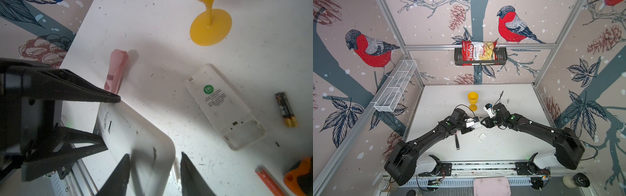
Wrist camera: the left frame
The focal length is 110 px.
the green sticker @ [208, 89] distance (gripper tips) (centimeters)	14
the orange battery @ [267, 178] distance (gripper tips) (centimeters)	16
